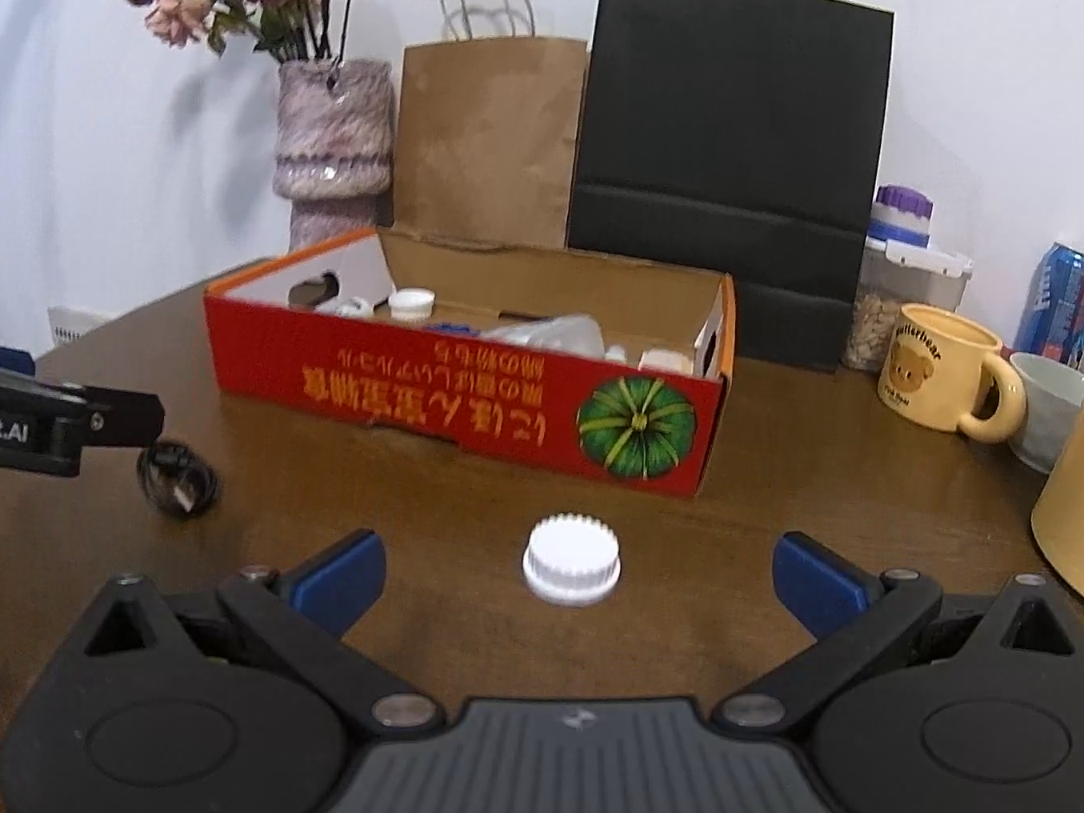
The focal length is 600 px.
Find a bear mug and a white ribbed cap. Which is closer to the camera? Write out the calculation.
Bear mug: pixel (949, 378), depth ≈ 39.9 cm
White ribbed cap: pixel (573, 558), depth ≈ 23.7 cm
Comparison: 23.7 < 39.9
Closer to the camera: white ribbed cap
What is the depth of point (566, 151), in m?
0.534
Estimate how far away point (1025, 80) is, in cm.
43.5
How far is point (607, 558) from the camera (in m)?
0.239
